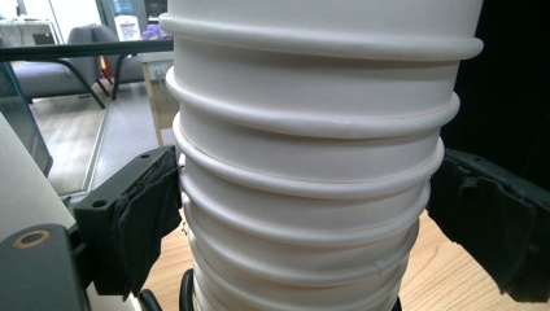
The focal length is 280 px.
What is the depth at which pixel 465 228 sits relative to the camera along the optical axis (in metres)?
0.080

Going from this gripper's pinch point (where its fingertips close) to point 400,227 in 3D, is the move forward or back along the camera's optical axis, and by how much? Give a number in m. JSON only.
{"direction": "back", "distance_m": 0.049}

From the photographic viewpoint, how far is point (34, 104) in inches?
116.91

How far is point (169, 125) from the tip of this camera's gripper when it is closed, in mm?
1495

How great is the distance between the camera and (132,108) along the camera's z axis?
9.297 feet

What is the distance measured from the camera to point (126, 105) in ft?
9.570

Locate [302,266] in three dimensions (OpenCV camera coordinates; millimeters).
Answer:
(6, 25, 63)

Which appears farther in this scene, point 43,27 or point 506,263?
point 43,27

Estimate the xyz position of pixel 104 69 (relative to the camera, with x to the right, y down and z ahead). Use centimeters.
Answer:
(-200.8, -102.1, 329.7)

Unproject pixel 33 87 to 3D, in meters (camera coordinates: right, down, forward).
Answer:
(-2.170, -0.614, 2.507)

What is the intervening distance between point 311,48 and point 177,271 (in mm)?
309

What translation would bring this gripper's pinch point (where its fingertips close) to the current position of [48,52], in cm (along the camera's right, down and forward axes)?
(-69.6, -31.6, 73.6)

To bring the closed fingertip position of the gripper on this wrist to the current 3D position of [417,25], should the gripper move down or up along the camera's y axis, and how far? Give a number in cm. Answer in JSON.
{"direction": "up", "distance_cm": 2.3}

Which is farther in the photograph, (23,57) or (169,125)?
(169,125)

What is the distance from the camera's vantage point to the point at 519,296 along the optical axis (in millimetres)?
69

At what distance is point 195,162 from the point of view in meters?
0.063

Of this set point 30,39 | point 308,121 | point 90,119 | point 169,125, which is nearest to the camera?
point 308,121

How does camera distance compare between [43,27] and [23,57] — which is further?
[43,27]

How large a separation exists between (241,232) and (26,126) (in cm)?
195.7

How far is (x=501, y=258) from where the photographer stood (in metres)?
0.072

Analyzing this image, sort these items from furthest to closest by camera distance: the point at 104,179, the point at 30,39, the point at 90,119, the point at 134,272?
1. the point at 30,39
2. the point at 90,119
3. the point at 104,179
4. the point at 134,272

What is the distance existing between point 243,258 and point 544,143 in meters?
1.154

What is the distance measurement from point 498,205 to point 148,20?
69.04 inches

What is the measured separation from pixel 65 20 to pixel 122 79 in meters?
1.629

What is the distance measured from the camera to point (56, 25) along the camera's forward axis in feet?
11.863

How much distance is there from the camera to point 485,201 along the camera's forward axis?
74mm

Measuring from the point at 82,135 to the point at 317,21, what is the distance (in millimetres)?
2696
